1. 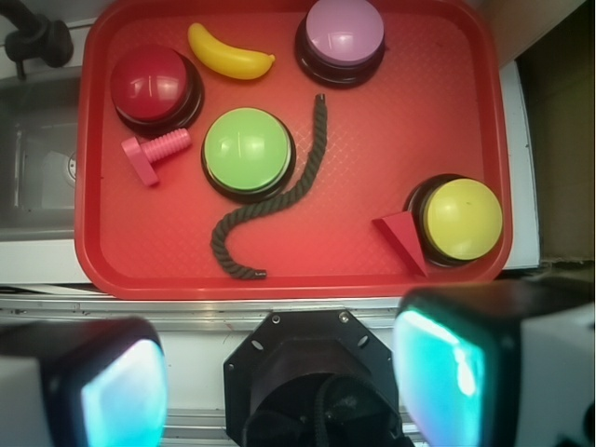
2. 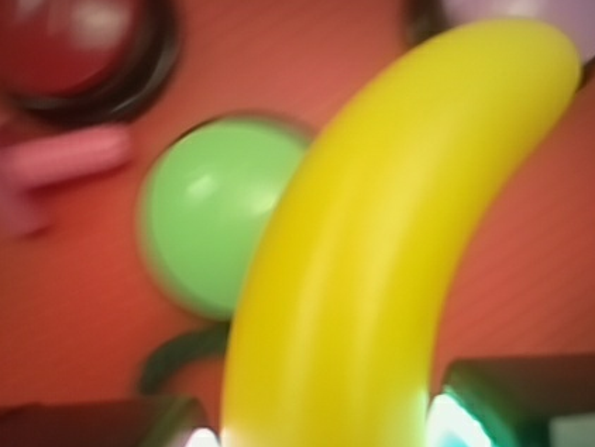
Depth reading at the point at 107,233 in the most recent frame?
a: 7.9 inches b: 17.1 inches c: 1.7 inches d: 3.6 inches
a
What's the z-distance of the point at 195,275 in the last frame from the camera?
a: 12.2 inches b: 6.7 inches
b
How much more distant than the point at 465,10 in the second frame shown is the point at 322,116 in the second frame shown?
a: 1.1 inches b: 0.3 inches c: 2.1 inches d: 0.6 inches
a
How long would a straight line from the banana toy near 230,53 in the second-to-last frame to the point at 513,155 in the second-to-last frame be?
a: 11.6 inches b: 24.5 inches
a
